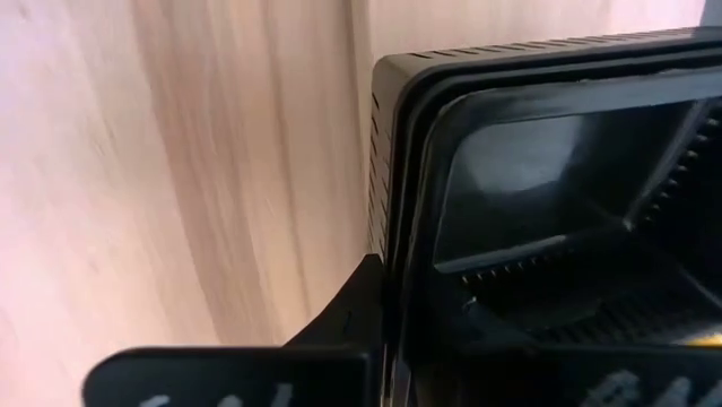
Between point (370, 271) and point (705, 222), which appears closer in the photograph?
point (370, 271)

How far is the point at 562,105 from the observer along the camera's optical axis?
7.0cm

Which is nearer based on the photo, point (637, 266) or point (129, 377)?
point (129, 377)

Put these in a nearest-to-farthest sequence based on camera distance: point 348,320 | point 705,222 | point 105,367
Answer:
1. point 105,367
2. point 348,320
3. point 705,222

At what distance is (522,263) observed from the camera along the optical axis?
15.5cm

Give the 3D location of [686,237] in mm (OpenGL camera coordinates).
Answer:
(132, -14, -147)

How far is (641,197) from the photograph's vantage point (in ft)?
0.511

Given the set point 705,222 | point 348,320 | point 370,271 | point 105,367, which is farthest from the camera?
point 705,222

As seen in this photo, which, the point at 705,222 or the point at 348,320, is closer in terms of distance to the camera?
the point at 348,320

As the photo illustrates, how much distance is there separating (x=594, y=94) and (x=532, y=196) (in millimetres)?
78

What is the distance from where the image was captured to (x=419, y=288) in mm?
82

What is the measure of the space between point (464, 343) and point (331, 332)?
0.022 meters

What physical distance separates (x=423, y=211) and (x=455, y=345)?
27 millimetres

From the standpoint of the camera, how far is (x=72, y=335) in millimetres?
159

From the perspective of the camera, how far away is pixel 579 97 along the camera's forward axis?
0.231 feet

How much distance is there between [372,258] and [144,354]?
7.1cm

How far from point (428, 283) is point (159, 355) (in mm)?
60

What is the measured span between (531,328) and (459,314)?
8.5 cm

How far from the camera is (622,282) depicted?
148 millimetres

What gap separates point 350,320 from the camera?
0.066m

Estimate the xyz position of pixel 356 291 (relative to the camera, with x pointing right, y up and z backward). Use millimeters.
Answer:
(-1, -19, -79)

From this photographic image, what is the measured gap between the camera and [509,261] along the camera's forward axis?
0.506ft

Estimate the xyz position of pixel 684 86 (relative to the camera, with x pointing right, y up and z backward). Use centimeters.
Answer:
(6.5, 2.4, -7.3)
